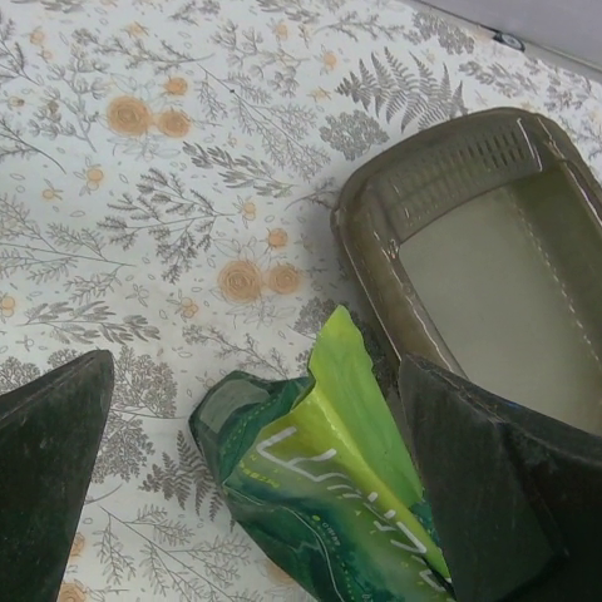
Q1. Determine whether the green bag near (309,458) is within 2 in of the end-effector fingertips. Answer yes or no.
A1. no

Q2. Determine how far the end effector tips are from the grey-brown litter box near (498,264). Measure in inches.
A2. 17.4 in from the fingertips.

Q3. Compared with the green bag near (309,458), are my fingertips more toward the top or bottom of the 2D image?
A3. The fingertips are closer to the top edge than the green bag near (309,458).

